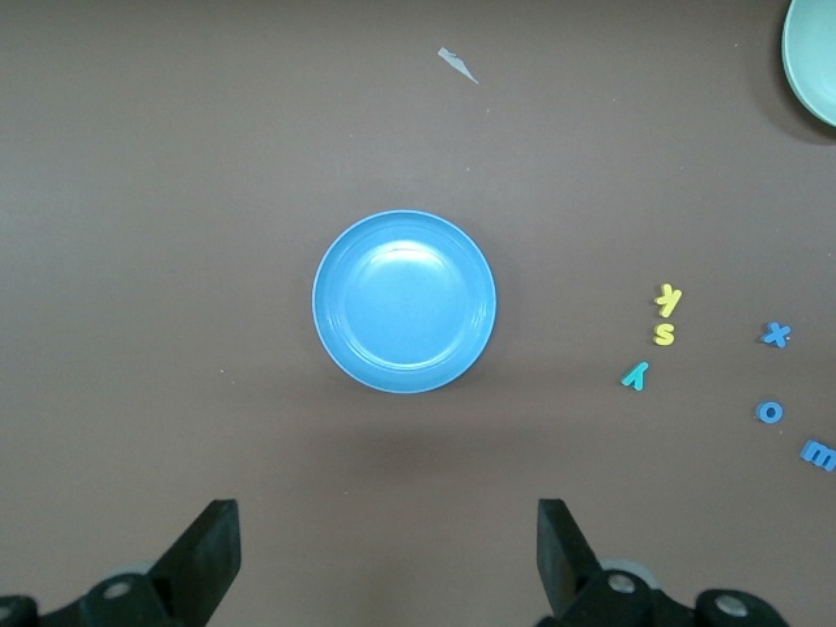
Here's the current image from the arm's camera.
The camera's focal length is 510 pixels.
Can I get the width of the blue plate, in m? Answer in a sentence. -> The real width of the blue plate is roughly 0.197 m.
